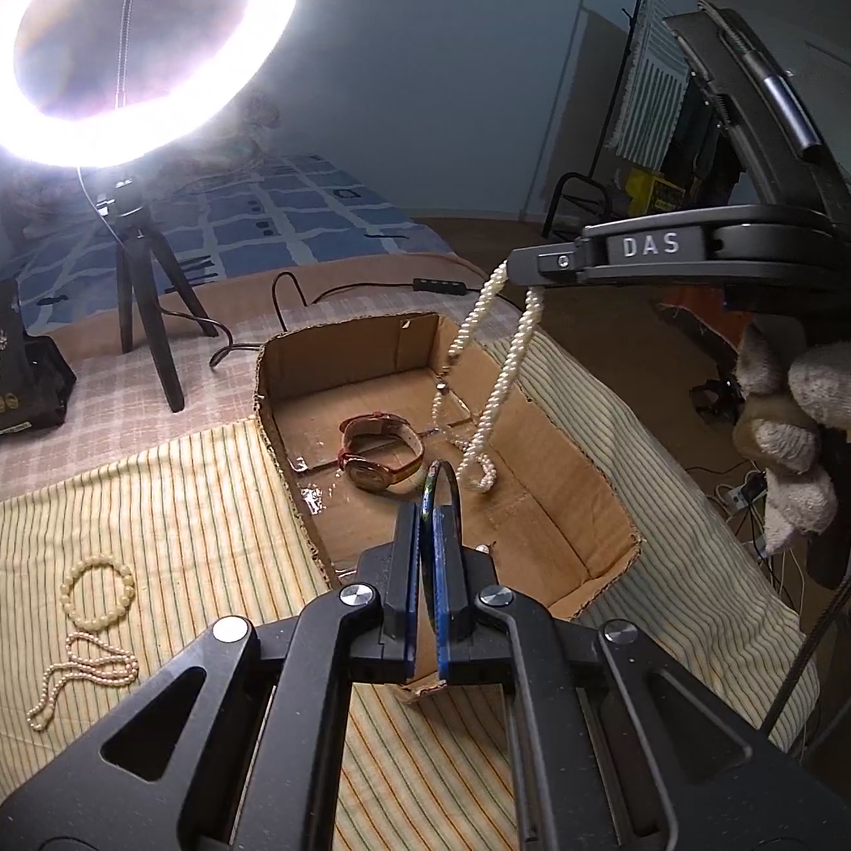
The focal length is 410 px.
<question>How much jaw opening does the brown-strapped wristwatch at pixel (372, 476) require?</question>
<answer>Around 6.4 cm across.</answer>
<question>Depth reading at the cardboard box at pixel (558, 530)?</question>
<answer>27.3 cm, roughly.</answer>
